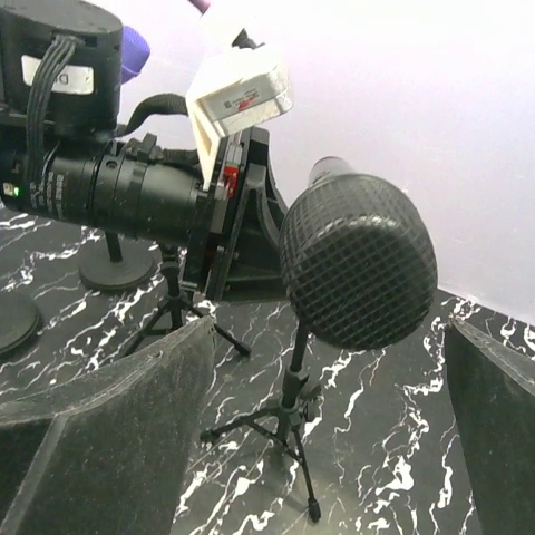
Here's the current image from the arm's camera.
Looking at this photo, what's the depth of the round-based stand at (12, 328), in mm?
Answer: 559 mm
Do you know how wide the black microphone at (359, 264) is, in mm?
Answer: 44 mm
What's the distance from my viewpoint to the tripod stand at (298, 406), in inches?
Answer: 18.0 in
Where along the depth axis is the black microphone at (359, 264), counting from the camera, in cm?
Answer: 10.0 cm
